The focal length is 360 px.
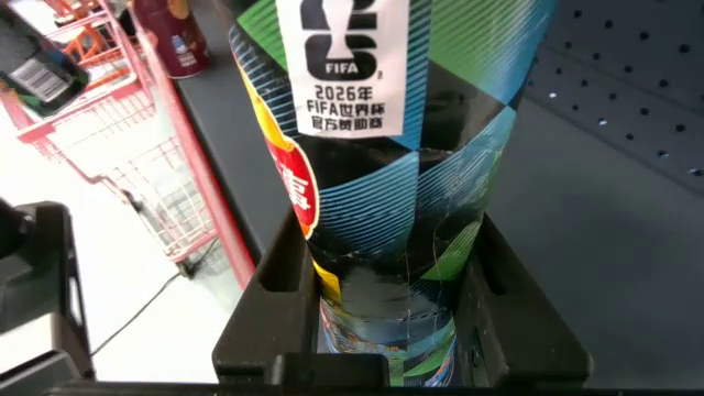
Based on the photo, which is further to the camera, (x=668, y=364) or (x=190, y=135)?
(x=190, y=135)

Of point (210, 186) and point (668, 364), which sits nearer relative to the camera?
point (668, 364)

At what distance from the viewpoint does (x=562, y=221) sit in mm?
263

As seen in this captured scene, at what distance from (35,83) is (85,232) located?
1576 mm

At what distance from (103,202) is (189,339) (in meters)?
0.92

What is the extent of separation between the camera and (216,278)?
1377mm

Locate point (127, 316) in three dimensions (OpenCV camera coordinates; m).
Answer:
(-0.827, 0.431, 1.327)

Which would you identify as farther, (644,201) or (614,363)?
(644,201)

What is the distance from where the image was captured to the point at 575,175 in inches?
11.33

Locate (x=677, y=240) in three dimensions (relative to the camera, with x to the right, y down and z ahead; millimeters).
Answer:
(218, 27, 242)

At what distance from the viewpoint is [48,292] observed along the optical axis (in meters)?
0.45

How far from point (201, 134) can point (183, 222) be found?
1.30 m

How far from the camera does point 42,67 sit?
346mm

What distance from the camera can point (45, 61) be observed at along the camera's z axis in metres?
0.35

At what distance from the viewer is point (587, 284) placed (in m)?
0.23

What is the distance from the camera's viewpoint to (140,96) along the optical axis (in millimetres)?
979

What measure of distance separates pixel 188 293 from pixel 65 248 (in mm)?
926

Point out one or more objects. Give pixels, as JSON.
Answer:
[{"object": "red cart", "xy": [121, 165]}]
